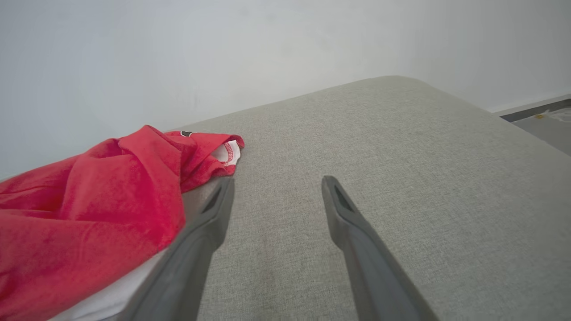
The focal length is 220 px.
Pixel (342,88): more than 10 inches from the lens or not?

Yes

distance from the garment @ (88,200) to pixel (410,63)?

Looks like 27.5 inches.

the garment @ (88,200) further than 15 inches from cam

No

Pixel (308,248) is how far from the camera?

6.8 inches or so.

